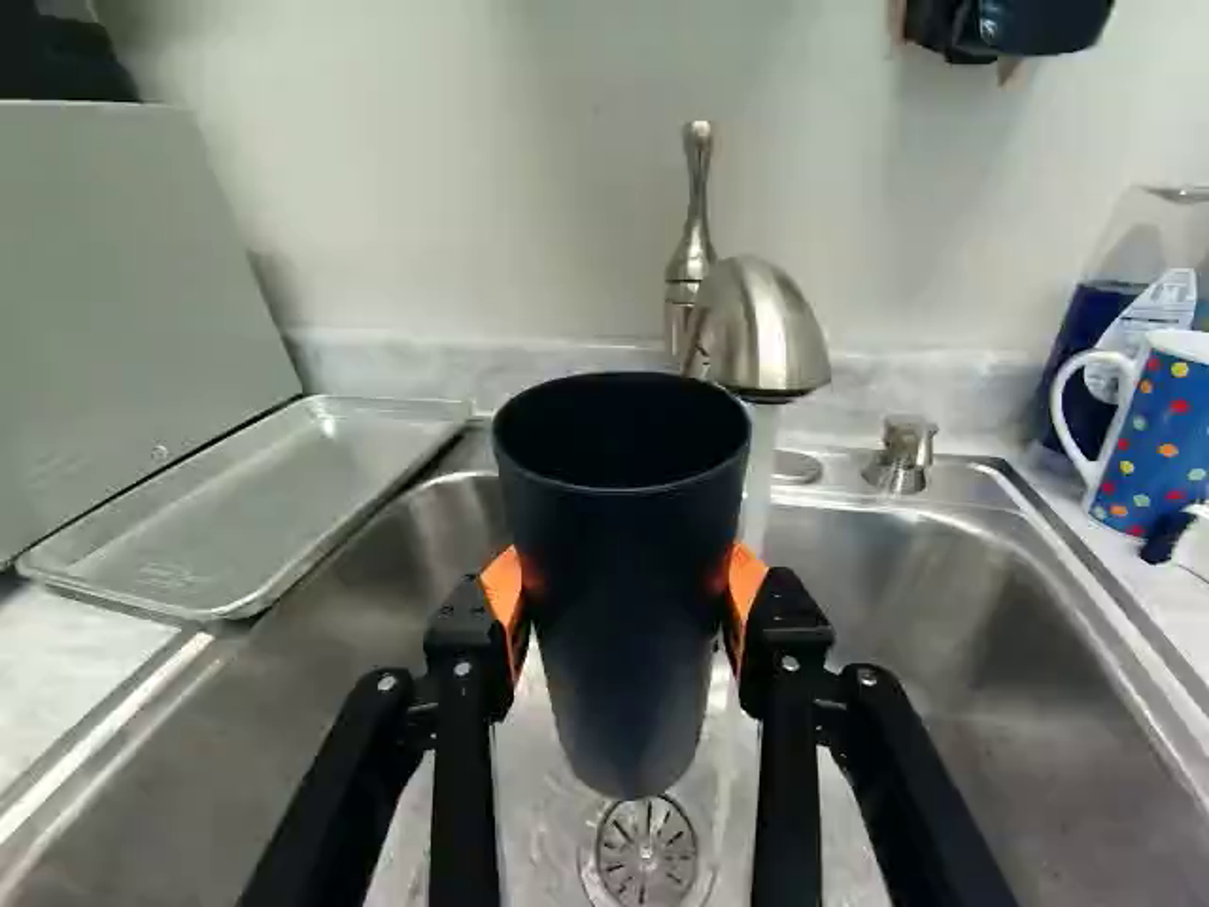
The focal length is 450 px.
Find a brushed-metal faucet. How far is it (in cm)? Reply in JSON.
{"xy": [741, 325], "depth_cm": 19.3}
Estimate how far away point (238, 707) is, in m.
0.275
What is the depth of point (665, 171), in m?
0.411
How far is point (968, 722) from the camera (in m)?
0.337
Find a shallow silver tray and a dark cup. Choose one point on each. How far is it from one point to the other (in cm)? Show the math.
Shallow silver tray: at (203, 543), depth ~ 37.0 cm
Dark cup: at (624, 463), depth ~ 18.4 cm
Difference in the image plane ~ 35.7 cm
Depth difference = 37.0 - 18.4 = 18.6 cm
Distance = sqrt(difference in the image plane**2 + depth difference**2) = sqrt(35.7**2 + 18.6**2) = 40.3 cm
